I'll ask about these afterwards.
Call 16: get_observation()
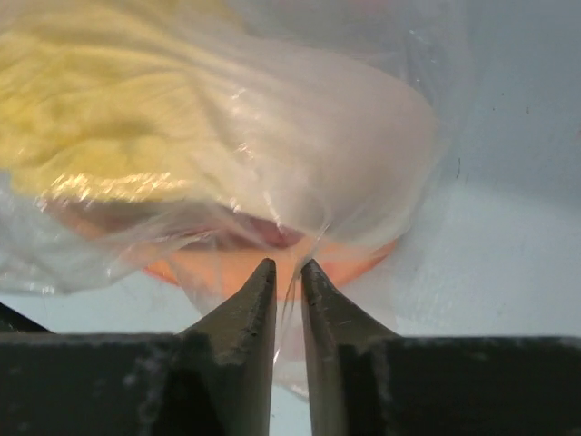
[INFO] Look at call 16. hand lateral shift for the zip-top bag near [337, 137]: 1 in to the right
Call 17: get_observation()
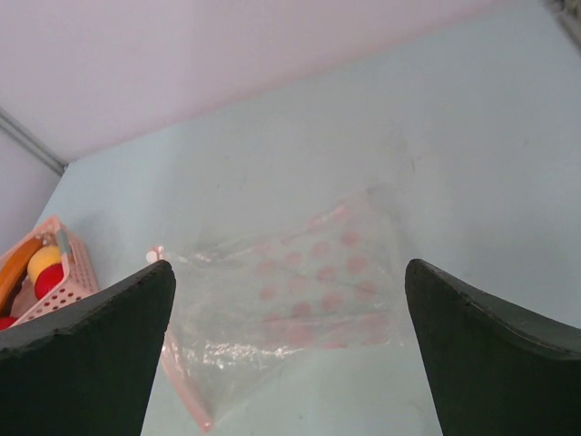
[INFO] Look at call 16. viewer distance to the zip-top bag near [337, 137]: 7 in
